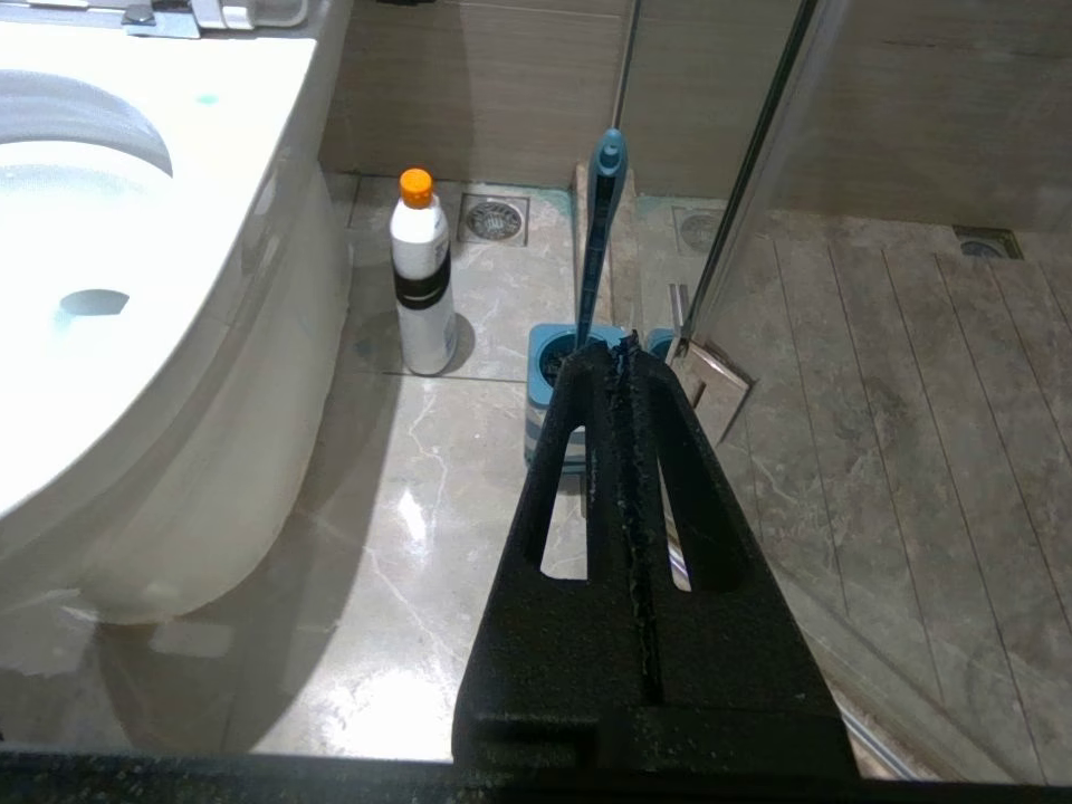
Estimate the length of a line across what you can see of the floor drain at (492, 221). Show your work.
Real span ≈ 7.5 cm
Endpoints: (466, 221), (522, 221)
Span in the image = 522 − 466 = 56 px
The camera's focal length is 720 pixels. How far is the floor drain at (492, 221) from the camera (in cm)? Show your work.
Distance = focal length × real span / span in the image = 720 × 7.5 / 56 = 96.4 cm
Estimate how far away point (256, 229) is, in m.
0.46
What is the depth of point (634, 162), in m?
0.92
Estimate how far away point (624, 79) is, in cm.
83.5
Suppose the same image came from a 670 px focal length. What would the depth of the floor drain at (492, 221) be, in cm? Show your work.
Distance = focal length × real span / span in the image = 670 × 7.5 / 56 = 89.7 cm
